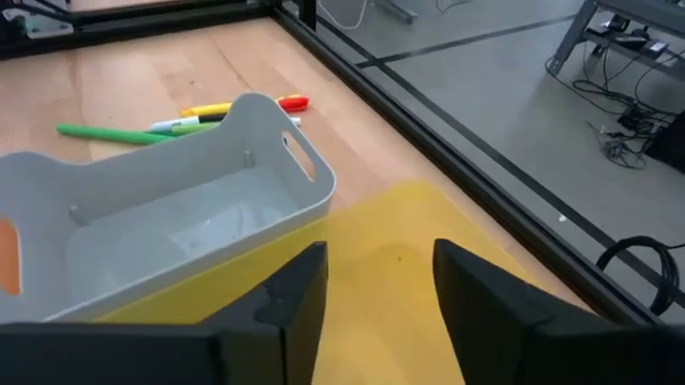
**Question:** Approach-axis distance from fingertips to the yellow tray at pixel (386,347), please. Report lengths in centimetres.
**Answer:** 9.1 cm

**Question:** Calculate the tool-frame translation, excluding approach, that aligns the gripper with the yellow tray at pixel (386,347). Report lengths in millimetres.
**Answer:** right: 19 mm, then down: 127 mm

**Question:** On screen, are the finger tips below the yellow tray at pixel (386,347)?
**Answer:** no

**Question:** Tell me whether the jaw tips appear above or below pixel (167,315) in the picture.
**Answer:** above

